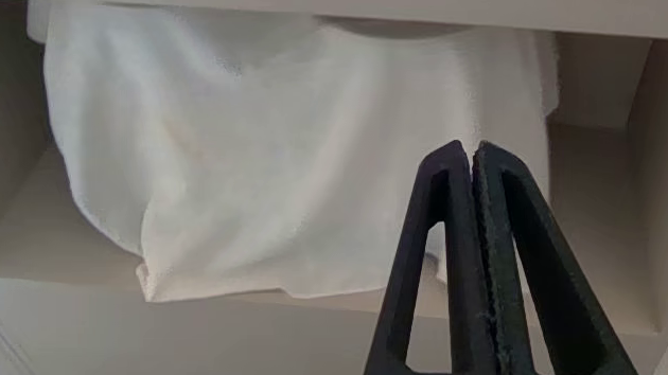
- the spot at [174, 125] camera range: 29.0 inches
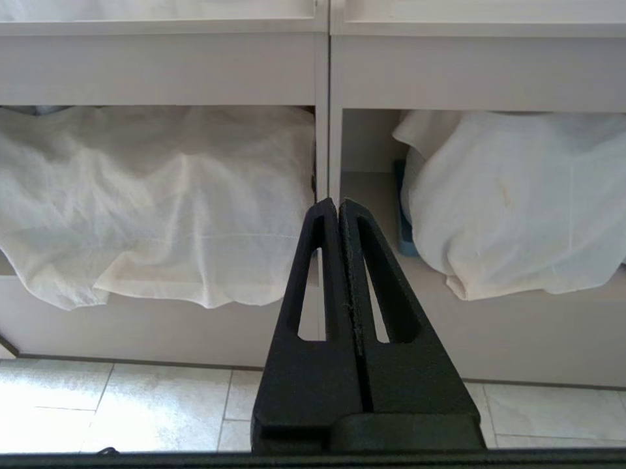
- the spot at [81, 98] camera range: 20.6 inches
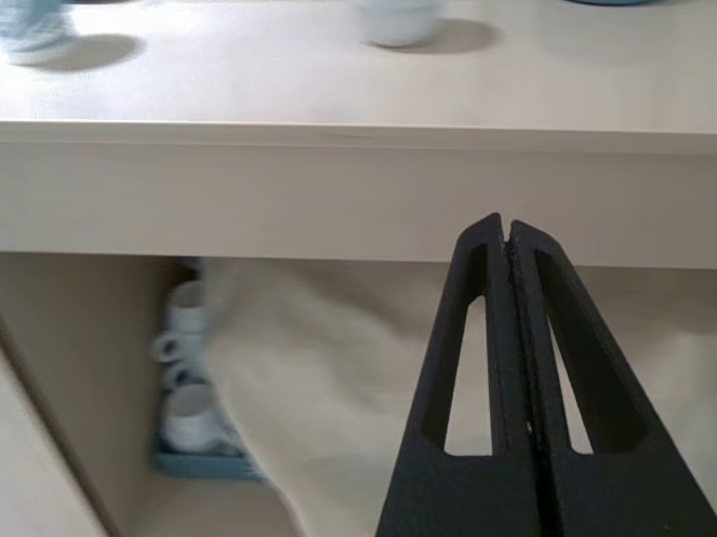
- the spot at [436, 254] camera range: 18.5 inches
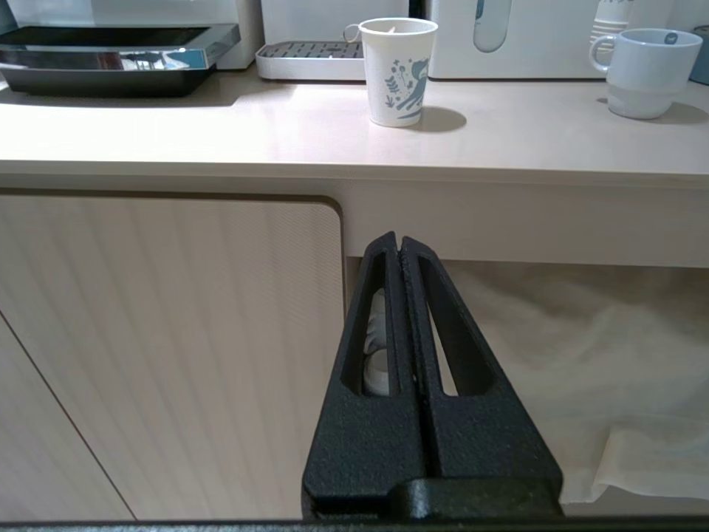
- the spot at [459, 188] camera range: 17.0 inches
